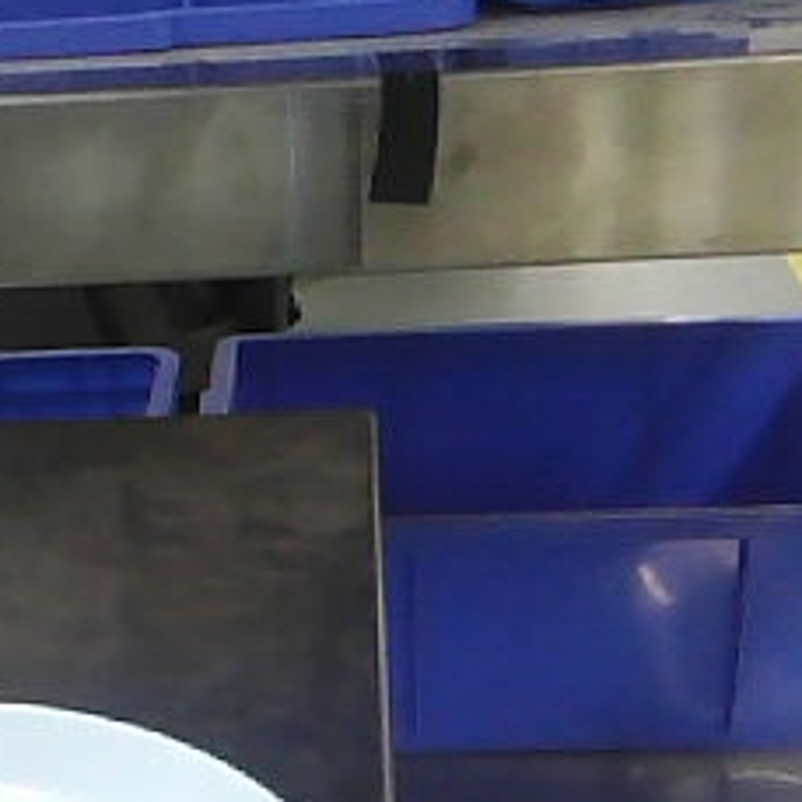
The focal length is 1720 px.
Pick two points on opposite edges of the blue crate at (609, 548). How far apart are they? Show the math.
True size ≈ 29.6 cm
Opposite edges: (608, 328), (611, 748)
Size in pixels = √((611 − 608)² + (748 − 328)²) = 420 px
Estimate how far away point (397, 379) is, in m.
1.247
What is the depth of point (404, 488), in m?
1.259
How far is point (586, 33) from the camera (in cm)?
57.7
